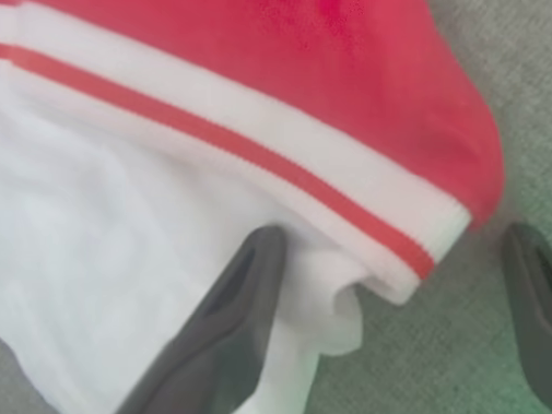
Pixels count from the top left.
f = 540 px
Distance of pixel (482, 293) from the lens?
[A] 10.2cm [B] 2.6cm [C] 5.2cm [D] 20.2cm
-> A
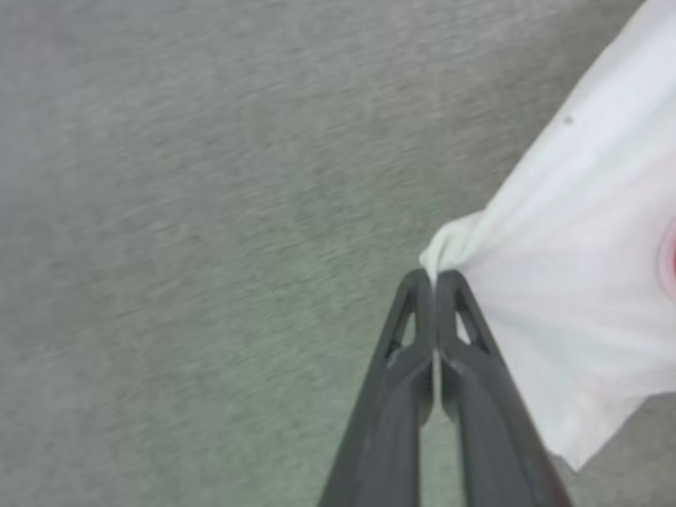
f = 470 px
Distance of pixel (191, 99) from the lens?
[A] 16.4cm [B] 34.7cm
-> A
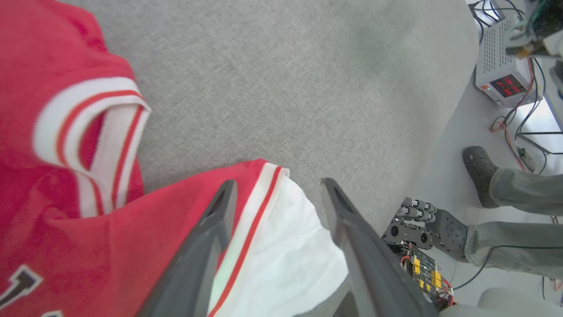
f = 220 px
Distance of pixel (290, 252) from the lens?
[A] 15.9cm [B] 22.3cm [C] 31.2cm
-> A
